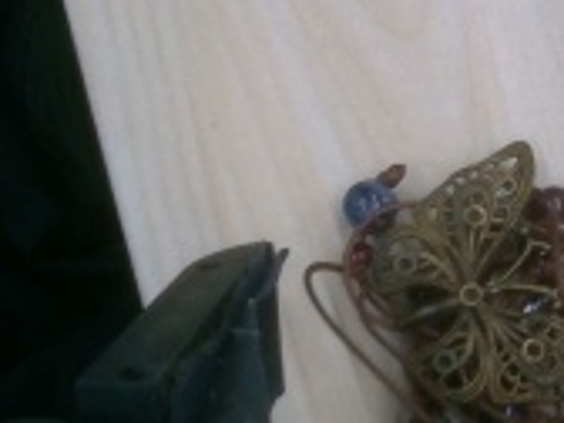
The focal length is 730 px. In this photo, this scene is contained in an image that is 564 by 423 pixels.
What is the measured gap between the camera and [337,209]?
139mm

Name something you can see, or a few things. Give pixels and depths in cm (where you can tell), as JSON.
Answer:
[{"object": "brown cord necklace", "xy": [495, 340]}, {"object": "wooden table", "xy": [411, 1], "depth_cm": 14.5}]

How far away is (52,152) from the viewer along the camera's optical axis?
0.856 ft

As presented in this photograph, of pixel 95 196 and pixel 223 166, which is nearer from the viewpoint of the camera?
pixel 223 166

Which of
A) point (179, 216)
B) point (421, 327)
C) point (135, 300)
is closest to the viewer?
point (421, 327)

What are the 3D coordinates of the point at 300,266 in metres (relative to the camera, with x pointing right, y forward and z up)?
(0.004, 0.138, -0.010)

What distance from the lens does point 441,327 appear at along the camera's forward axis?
12.1cm

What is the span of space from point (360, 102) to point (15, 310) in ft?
0.480

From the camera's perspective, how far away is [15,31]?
0.274 m

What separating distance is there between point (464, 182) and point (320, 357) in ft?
0.135

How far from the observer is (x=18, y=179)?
0.254 m

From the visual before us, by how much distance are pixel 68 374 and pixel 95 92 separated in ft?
0.364

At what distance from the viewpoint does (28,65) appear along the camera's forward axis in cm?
26.9

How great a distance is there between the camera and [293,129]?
0.143m

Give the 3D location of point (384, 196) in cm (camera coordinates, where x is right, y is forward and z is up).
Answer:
(1.9, 13.0, 0.3)

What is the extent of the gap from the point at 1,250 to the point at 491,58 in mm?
170

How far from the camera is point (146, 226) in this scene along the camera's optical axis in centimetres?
14.4

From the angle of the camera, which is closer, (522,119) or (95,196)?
(522,119)
